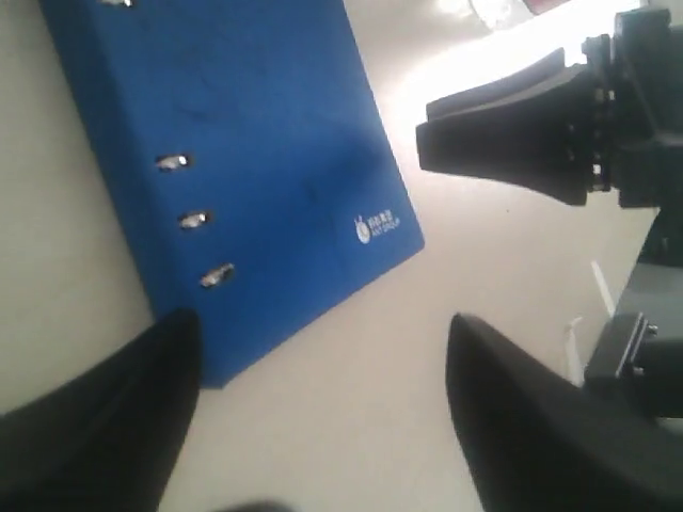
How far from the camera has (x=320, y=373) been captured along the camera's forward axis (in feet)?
0.741

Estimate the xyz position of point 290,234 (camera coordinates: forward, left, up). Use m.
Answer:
(0.201, 0.019, -0.001)

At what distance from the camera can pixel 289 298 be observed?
19.4cm

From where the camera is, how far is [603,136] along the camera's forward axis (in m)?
0.193

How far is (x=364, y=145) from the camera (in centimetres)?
25.2

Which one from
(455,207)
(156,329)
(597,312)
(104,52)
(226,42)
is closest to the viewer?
(156,329)

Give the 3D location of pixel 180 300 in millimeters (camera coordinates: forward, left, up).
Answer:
(164, 50, -21)

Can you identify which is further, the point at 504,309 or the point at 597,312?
the point at 597,312

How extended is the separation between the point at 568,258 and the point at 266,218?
34.8 centimetres

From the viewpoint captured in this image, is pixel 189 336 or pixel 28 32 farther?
pixel 28 32

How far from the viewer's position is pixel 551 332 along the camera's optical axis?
1.316 feet

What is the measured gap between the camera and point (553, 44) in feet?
1.763

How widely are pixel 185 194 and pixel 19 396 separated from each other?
0.073 meters

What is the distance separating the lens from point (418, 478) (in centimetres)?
25.7

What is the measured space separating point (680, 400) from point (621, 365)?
4.7cm

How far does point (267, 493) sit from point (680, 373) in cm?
36.5

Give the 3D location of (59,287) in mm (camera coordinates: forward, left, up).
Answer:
(160, 84, -17)

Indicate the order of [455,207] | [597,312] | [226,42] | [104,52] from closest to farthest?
[104,52], [226,42], [455,207], [597,312]

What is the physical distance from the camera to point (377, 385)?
9.82 inches

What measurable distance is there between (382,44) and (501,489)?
269mm

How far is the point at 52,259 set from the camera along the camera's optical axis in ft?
0.525

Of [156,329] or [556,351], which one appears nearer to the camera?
[156,329]

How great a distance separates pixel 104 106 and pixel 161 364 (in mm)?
102
